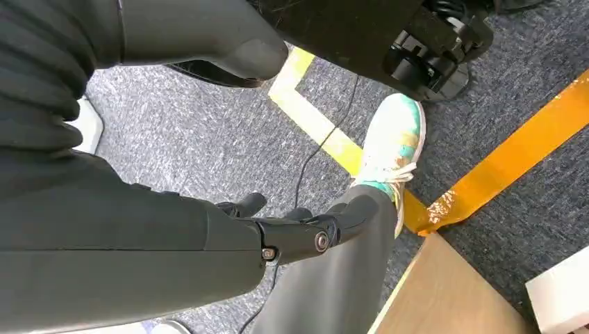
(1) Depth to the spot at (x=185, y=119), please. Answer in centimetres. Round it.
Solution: 99 cm.
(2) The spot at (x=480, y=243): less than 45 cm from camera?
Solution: No.
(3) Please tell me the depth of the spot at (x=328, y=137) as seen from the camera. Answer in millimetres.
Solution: 718 mm.
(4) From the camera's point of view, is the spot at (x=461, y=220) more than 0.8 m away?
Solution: No.
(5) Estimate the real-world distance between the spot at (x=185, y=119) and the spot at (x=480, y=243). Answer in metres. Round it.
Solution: 0.88 m.
